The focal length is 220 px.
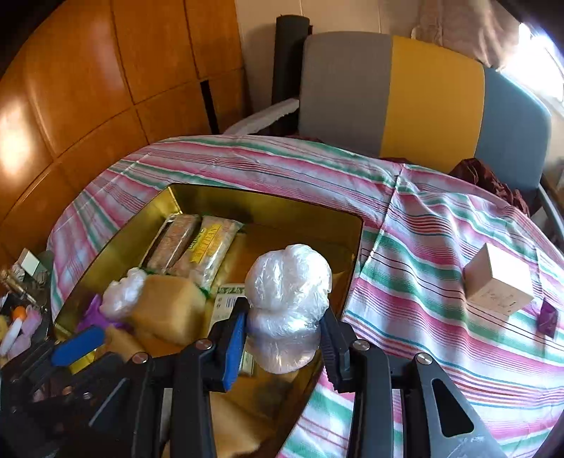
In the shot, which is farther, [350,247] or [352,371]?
[350,247]

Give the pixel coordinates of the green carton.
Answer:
(228,298)

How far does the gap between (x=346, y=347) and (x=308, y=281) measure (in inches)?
1.45

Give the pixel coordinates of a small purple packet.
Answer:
(548, 317)

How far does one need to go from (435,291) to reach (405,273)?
4.3cm

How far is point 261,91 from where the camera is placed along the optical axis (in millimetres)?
1082

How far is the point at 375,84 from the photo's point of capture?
0.58 meters

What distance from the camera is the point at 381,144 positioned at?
718 millimetres

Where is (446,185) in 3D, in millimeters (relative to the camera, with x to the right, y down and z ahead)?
(324, -119, 318)

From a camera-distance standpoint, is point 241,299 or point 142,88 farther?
point 142,88

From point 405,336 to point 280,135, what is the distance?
968 millimetres

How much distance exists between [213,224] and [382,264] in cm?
19.8

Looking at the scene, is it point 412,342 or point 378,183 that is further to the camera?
point 378,183

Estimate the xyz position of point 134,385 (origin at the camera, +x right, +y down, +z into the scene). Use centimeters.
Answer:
(-4.9, 4.7, 4.9)

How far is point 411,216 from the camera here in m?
0.26

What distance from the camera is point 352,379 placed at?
65mm

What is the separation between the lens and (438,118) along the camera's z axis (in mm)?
520

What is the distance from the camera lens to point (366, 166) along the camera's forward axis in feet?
1.11

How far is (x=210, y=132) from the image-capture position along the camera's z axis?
103.9 centimetres
